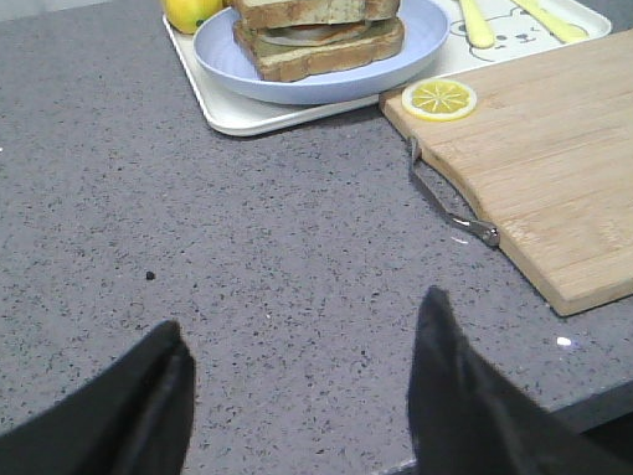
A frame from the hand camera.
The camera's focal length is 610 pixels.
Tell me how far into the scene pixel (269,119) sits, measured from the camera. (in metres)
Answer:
0.477 metres
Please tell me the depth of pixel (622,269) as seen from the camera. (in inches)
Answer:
13.4 inches
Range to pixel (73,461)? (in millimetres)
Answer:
71 millimetres
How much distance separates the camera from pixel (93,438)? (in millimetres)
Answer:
76 millimetres
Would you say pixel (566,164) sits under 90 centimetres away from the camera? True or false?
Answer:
True
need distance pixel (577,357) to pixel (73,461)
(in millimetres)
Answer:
299 millimetres
